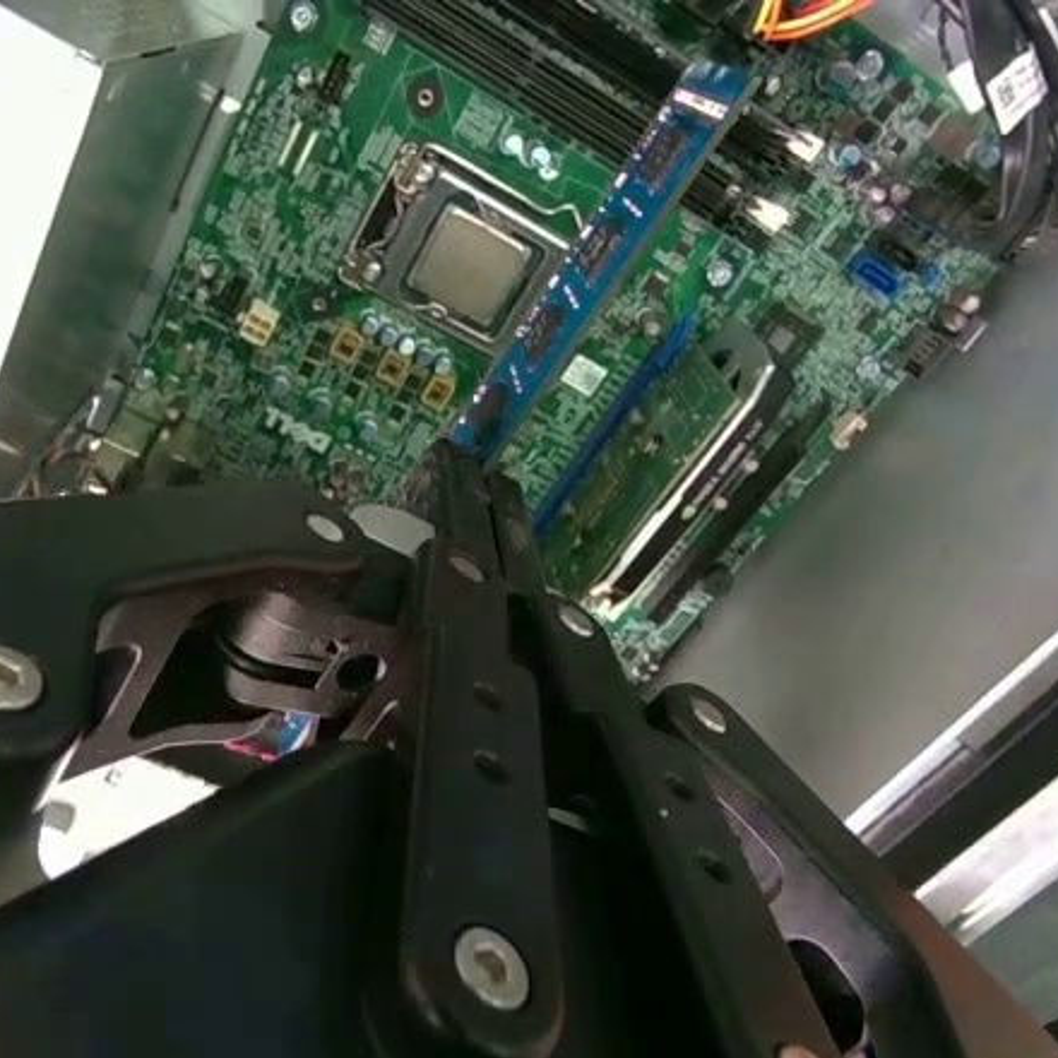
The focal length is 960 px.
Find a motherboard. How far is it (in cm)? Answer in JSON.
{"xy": [426, 150], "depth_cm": 30.2}
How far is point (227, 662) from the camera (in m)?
0.115
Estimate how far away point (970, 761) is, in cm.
22.7
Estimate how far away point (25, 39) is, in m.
0.167
